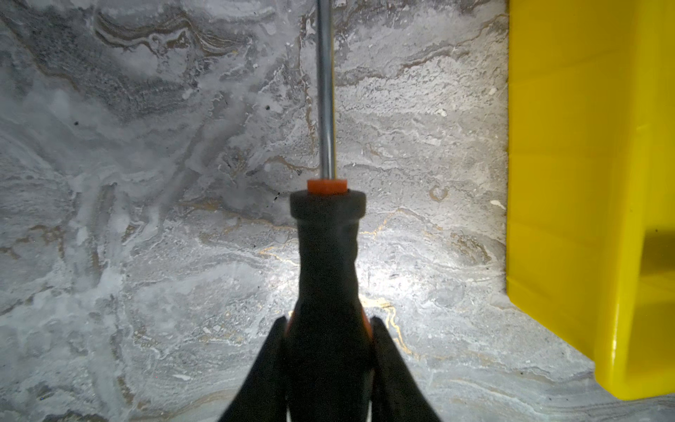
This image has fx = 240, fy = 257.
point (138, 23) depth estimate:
13.7 centimetres
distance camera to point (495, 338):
19.8 centimetres
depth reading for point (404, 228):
17.4 centimetres
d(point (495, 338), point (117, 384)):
28.9 centimetres
